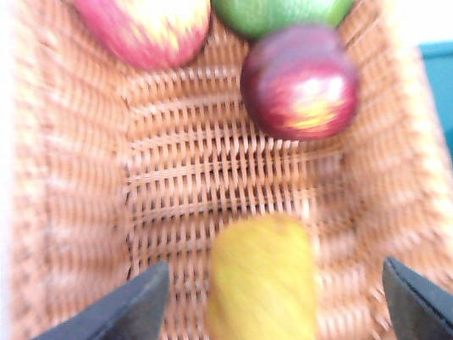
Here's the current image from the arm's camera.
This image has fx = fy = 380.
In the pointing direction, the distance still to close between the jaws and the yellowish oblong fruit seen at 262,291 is 3 cm.
